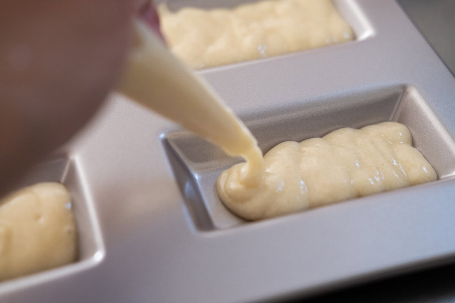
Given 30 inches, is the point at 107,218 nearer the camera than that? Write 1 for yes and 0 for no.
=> 1
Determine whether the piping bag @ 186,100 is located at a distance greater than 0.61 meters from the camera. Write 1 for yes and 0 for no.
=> 0
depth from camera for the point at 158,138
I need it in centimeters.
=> 33.3 centimeters.
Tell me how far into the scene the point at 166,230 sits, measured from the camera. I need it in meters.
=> I'd say 0.301 meters.
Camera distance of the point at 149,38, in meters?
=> It's 0.246 meters away.
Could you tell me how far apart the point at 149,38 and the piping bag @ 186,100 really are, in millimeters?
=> Estimated: 31 millimeters.
